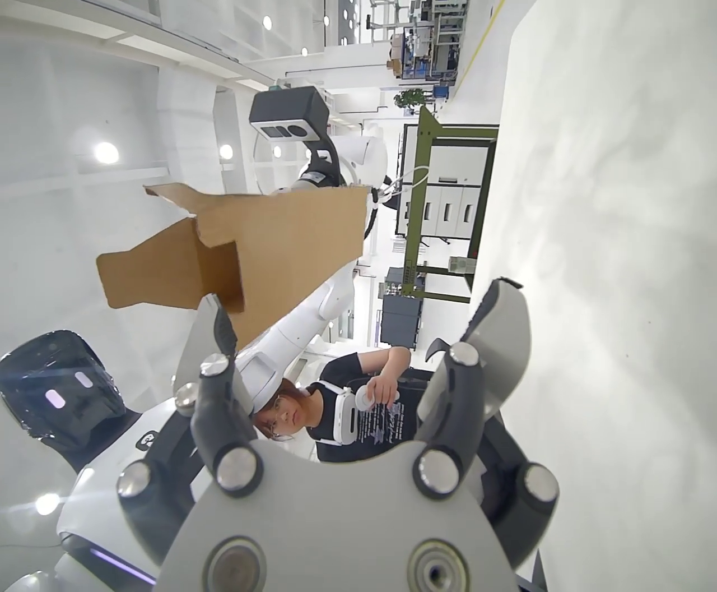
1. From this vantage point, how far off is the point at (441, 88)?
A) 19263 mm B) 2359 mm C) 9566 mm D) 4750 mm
D) 4750 mm
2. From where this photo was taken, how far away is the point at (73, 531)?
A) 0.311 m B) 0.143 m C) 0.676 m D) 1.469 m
A) 0.311 m
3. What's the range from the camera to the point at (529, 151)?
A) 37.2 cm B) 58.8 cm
A) 37.2 cm
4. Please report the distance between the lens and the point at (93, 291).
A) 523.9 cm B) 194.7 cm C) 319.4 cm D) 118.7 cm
C) 319.4 cm
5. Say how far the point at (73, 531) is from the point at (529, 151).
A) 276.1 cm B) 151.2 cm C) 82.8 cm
C) 82.8 cm
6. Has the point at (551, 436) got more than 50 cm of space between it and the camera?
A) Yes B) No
B) No
